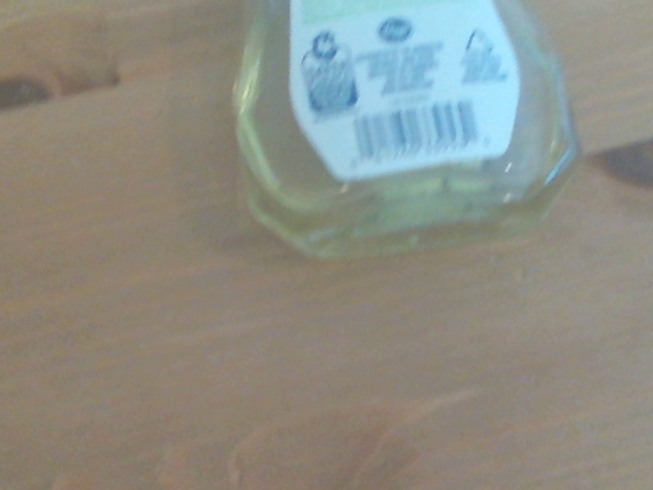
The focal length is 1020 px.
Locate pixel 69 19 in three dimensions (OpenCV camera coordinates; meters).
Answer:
(-0.065, -0.057, 0.257)

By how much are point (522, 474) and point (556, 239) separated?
0.055 meters

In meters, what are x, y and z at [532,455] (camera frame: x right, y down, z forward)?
(0.047, 0.048, 0.233)

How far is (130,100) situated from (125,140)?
0.010 meters

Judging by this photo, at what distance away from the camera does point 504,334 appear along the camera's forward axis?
0.238 m

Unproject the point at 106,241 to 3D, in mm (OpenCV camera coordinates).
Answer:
(-53, -1, 246)

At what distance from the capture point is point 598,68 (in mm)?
250

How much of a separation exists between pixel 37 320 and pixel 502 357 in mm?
109

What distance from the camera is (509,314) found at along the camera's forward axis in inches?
9.41

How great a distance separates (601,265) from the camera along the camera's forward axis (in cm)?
24.0

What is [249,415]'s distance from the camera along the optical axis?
0.778ft

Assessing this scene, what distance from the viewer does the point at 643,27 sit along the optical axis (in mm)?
252

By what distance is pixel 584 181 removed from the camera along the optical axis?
24.5 centimetres

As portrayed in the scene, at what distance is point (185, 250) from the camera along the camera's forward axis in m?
0.245

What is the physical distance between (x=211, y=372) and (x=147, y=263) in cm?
3.1

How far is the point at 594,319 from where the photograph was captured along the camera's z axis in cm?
23.8

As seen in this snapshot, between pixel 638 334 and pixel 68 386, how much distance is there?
13.3 centimetres

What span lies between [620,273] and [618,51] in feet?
0.184
